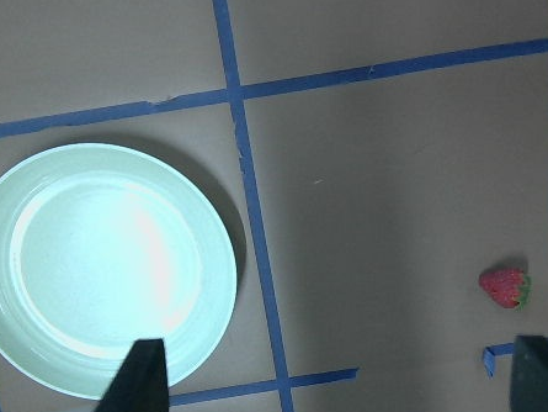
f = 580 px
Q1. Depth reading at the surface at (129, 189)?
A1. 423 mm

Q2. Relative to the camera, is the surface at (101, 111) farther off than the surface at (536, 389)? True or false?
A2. true

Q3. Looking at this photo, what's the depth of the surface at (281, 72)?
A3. 409 mm

